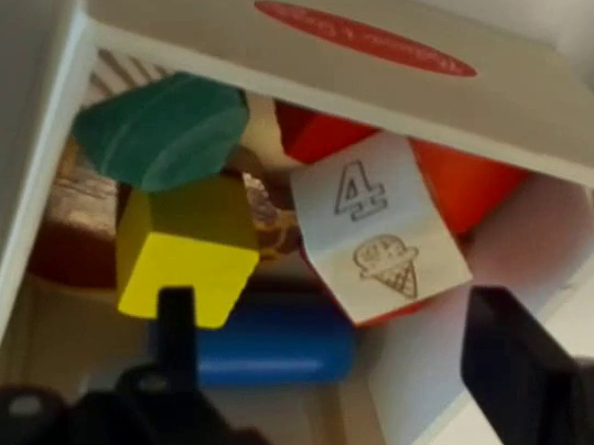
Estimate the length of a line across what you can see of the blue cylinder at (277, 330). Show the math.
True size: about 2.7 cm
Endpoints: (277, 292), (277, 384)
Apparent size = 384 - 292 = 92 px
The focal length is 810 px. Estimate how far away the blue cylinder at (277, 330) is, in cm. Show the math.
Distance = focal length * true size / apparent size = 810 * 2.7 / 92 = 23.8 cm
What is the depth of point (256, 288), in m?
0.247
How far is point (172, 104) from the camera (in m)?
0.167
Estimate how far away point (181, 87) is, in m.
0.165
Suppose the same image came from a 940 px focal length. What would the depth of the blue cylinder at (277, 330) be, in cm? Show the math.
Distance = focal length * true size / apparent size = 940 * 2.7 / 92 = 27.6 cm
